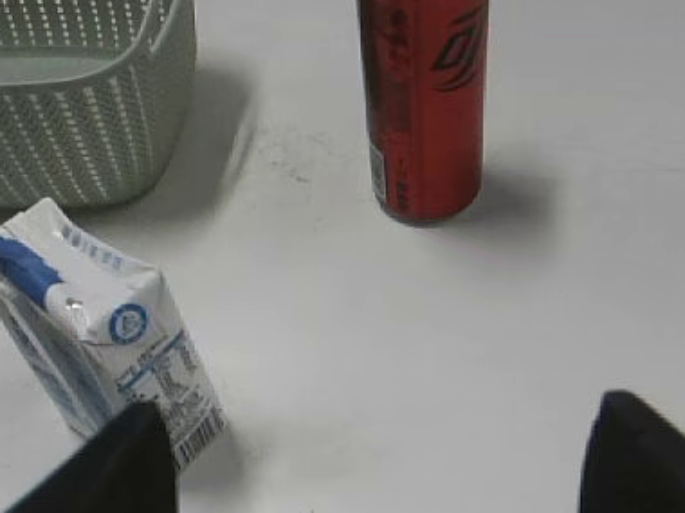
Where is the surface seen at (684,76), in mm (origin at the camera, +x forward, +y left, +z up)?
(482, -187, 99)

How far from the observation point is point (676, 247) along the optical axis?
1.303 ft

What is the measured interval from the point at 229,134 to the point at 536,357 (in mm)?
216

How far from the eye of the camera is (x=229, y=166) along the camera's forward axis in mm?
467

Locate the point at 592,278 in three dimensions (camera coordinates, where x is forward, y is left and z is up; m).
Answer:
(0.390, -0.111, -0.010)

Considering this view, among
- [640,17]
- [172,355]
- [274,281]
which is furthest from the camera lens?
[640,17]

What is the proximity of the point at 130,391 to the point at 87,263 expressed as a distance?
0.04 metres

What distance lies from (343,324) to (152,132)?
0.13m

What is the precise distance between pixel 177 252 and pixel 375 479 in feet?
0.52

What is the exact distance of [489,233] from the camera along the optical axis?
415mm

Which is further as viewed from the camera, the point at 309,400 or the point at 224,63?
the point at 224,63

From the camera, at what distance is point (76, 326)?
26.7 centimetres

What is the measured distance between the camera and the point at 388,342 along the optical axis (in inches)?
14.83

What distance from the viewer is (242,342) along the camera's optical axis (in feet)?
1.26

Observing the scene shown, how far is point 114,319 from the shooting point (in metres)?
0.27

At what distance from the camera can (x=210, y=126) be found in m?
0.49

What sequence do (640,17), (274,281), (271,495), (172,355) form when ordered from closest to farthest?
(172,355)
(271,495)
(274,281)
(640,17)

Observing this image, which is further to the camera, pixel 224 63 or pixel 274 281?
pixel 224 63

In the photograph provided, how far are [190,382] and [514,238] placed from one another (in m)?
0.17

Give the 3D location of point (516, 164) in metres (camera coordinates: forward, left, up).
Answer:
(0.446, -0.088, 0.047)

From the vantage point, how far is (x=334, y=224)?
43.0cm

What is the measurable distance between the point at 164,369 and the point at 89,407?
0.112 feet

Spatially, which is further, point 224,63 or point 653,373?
point 224,63
